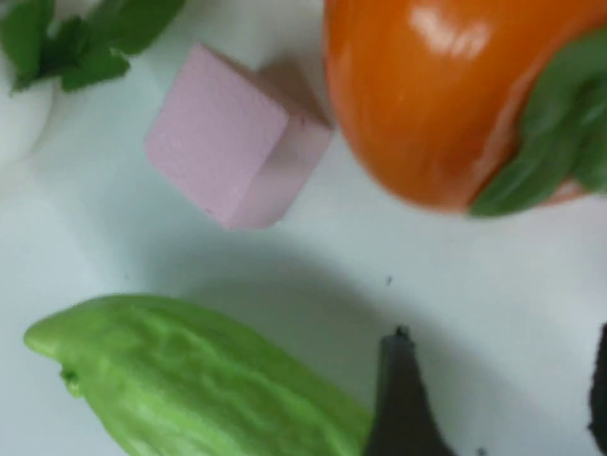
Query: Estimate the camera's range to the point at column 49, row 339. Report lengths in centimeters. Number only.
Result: 16.8
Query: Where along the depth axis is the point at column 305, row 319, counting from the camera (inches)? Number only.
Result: 7.3
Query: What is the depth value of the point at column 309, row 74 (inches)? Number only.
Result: 7.0
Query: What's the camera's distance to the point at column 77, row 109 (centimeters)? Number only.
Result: 21.5
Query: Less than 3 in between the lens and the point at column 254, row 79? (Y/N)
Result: N
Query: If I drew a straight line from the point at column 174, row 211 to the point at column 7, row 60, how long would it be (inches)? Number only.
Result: 2.8
